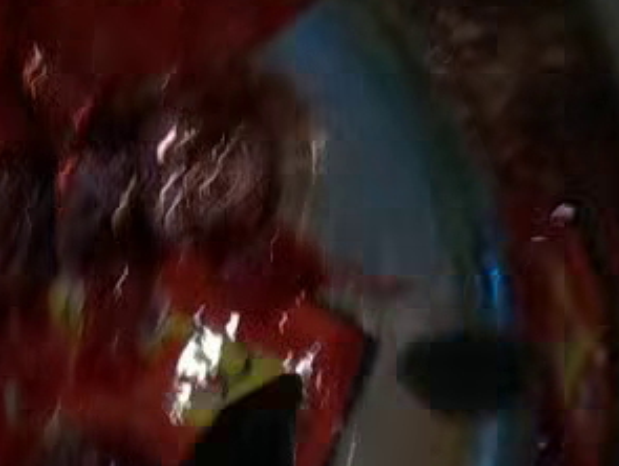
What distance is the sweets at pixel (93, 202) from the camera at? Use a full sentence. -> From the viewpoint of this photo, the sweets at pixel (93, 202) are 13.3 cm away.
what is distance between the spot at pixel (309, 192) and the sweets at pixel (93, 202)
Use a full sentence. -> The sweets at pixel (93, 202) lie at a distance from the spot at pixel (309, 192) of about 3.2 cm.
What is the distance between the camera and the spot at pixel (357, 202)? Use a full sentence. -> Along the camera's viewing axis, the spot at pixel (357, 202) is 12.7 cm out.
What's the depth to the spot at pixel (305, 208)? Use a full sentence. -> The spot at pixel (305, 208) lies at roughly 12.9 cm from the camera.
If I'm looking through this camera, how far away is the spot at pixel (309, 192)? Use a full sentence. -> The spot at pixel (309, 192) lies at roughly 12.9 cm from the camera.
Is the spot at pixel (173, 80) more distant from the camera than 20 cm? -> no
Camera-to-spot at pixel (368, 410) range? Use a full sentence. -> The spot at pixel (368, 410) sits 13.0 cm from the camera.
